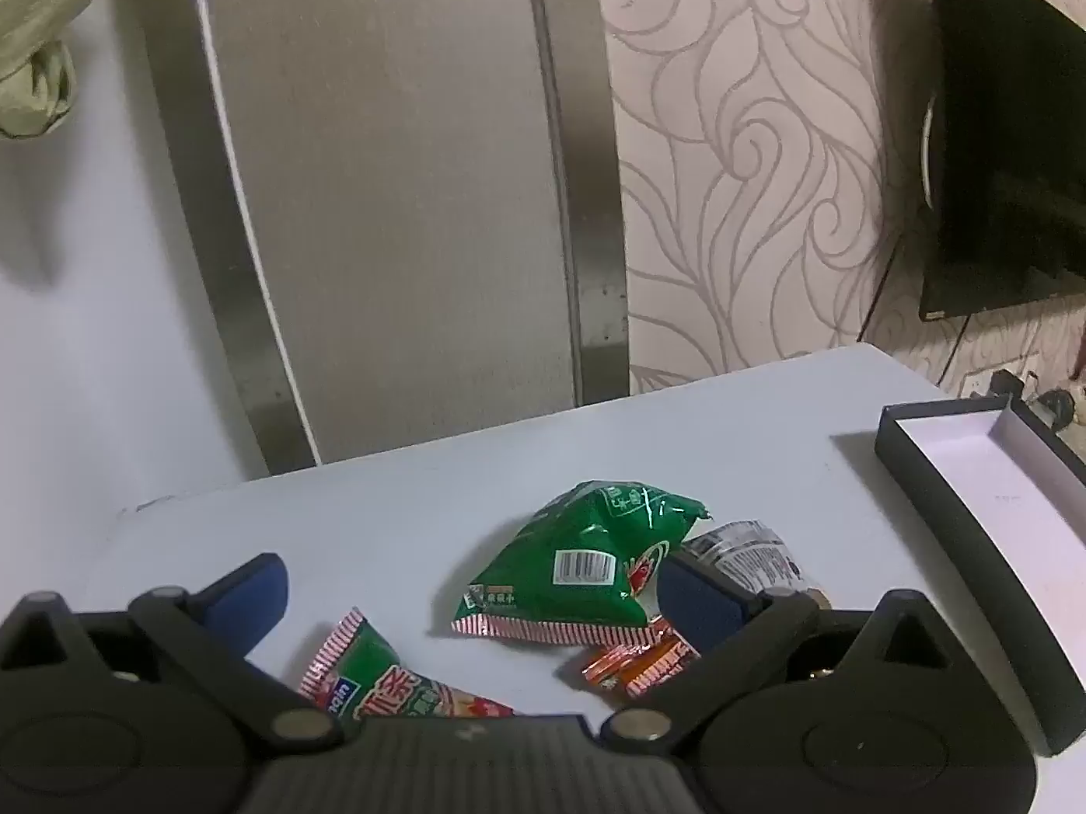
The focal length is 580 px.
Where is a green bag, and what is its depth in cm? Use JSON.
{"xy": [565, 583], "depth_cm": 26.3}
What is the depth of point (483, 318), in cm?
53.0
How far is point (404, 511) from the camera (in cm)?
41.8
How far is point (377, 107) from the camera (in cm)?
42.2
